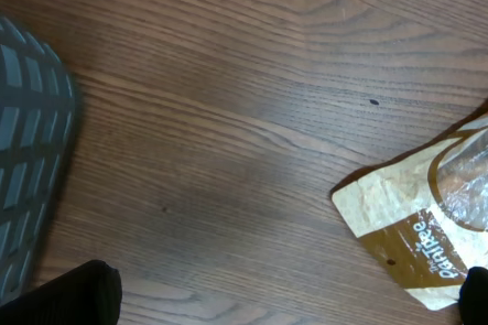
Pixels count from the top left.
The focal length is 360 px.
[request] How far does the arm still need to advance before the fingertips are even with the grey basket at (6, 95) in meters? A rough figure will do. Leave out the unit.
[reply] 0.10
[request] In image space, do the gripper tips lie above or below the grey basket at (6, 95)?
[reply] below
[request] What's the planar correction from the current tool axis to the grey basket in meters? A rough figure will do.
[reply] 0.14 to the left, 0.02 up
